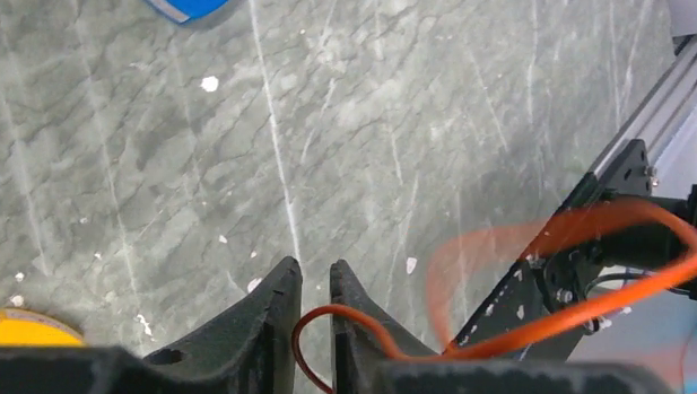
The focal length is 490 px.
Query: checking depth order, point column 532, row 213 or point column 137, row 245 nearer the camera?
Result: point column 137, row 245
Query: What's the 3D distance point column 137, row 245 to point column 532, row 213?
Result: 294 mm
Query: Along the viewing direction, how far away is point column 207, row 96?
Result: 209 mm
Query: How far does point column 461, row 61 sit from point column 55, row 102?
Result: 231 mm
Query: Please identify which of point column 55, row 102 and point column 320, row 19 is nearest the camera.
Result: point column 55, row 102
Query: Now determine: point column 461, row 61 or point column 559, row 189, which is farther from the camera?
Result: point column 559, row 189
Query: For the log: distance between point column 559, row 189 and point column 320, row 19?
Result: 259 mm
